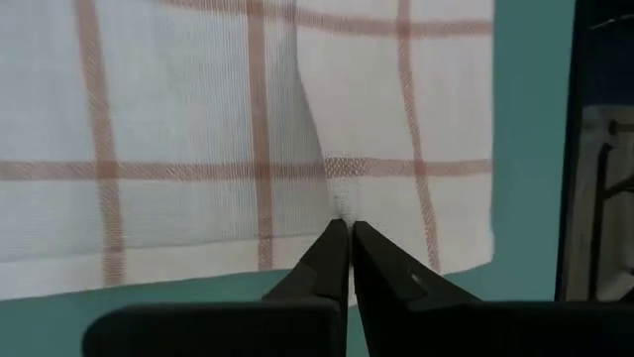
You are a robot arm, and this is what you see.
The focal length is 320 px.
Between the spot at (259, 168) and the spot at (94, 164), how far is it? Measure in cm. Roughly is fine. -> A string stretched from the spot at (94, 164) to the spot at (259, 168) would measure 6 centimeters.
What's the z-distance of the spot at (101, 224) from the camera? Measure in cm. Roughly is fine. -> The camera is separated from the spot at (101, 224) by 12 centimeters.
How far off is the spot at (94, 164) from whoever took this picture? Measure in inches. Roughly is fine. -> The camera sees the spot at (94, 164) at a depth of 4 inches.
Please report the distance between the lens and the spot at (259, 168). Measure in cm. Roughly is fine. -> In this image, the depth of the spot at (259, 168) is roughly 13 centimeters.
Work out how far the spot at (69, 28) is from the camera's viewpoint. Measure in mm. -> Seen from the camera, the spot at (69, 28) lies at a depth of 105 millimeters.
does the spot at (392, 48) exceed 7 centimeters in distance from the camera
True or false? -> true
